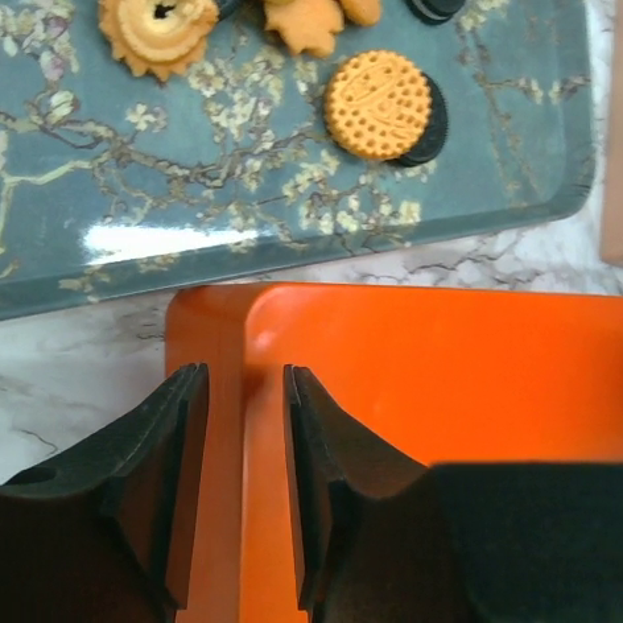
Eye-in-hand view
If the robot was trying to centre the black round cookie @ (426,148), did its aim overshoot to the left?

yes

Suppose the image is cut down the middle and the two halves trade places. Would the black round cookie then sit in the left-hand half?

yes

